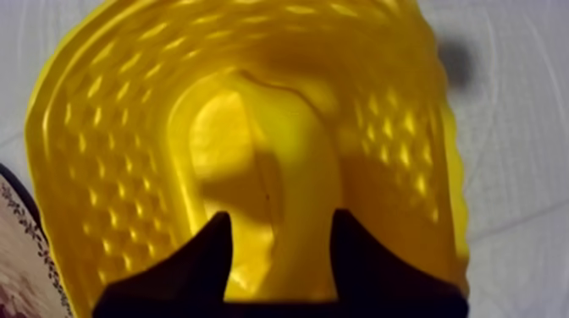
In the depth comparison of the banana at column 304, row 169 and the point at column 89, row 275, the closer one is the point at column 89, row 275.
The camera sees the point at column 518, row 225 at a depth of 8.0 in.
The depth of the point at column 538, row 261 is 8.0 in.
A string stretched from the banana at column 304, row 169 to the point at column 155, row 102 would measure 4.2 in.
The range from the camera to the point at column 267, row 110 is 8.2 in.
